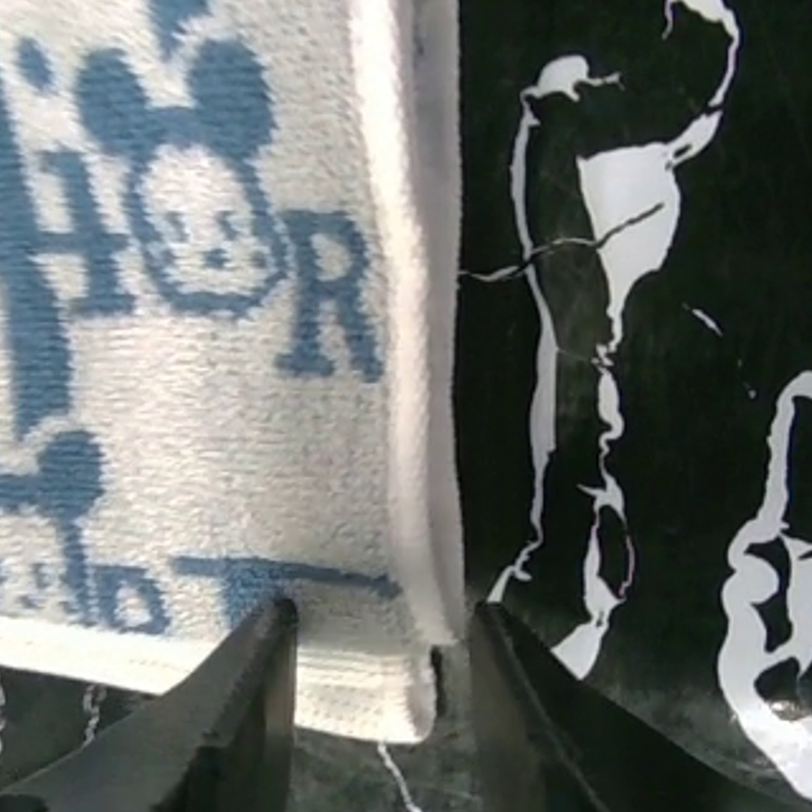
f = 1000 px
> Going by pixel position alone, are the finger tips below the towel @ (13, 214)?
Yes.
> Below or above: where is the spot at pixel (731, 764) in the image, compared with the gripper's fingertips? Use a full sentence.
In the image, the spot at pixel (731, 764) is below the gripper's fingertips.
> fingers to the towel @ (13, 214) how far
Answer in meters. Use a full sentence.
The gap between the jaw tips and the towel @ (13, 214) is about 0.08 meters.
